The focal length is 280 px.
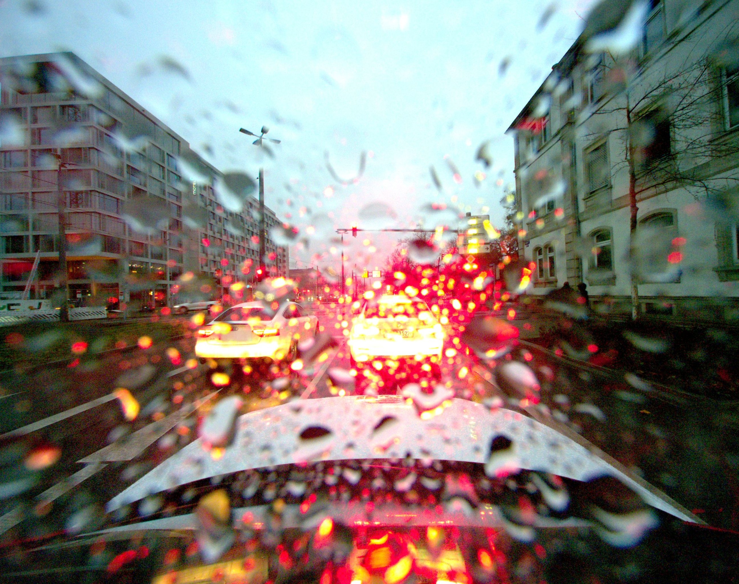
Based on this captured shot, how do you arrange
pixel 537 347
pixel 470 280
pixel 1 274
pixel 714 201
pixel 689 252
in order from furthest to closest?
pixel 470 280, pixel 1 274, pixel 689 252, pixel 714 201, pixel 537 347

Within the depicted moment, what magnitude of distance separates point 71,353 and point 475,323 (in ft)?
44.5

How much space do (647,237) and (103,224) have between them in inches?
2353

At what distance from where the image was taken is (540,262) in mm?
16752

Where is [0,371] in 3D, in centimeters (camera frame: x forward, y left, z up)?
(544, 736, -158)

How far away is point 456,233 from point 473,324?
6.26 meters

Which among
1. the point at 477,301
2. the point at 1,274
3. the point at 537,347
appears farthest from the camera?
the point at 1,274

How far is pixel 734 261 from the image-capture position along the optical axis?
7610 millimetres

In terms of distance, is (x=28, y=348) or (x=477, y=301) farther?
(x=477, y=301)

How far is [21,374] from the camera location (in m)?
5.41

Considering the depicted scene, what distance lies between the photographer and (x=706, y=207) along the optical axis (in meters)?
8.07

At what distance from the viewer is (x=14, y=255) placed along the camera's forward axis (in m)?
39.9

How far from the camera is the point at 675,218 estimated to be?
8908mm

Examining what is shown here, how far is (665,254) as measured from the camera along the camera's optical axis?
9023mm

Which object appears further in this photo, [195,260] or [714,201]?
[195,260]

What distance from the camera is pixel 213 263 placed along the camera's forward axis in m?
65.3

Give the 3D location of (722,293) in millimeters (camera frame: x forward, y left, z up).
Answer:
(7768, -9759, -78)

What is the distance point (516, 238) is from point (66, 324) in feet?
93.4

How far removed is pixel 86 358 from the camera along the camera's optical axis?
6682mm

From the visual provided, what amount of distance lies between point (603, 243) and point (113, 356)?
1795 cm

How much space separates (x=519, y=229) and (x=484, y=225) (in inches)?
71.7

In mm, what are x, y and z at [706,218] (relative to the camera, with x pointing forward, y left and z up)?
(8062, -9675, 2084)

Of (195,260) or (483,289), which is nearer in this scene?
(195,260)
